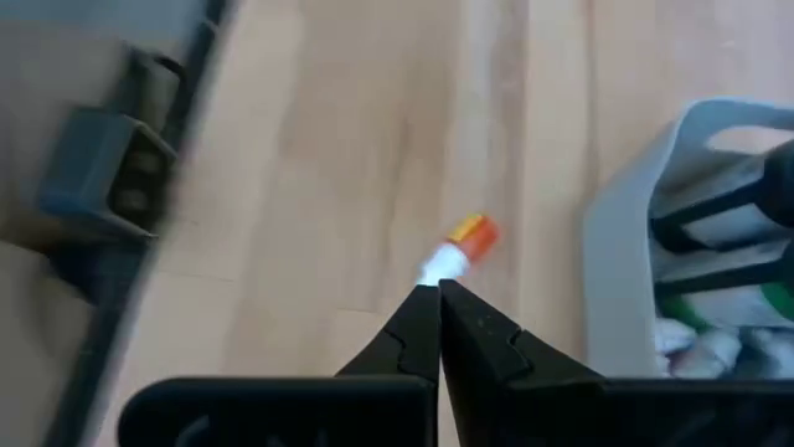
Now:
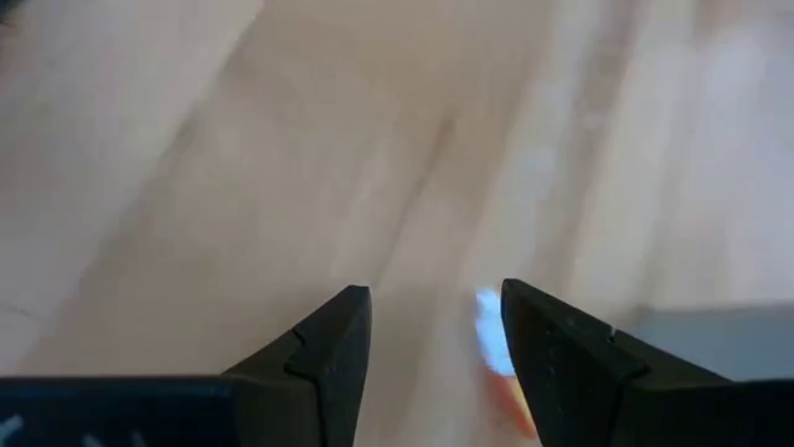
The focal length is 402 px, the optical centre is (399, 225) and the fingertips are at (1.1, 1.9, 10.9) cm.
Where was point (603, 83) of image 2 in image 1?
[509, 62]
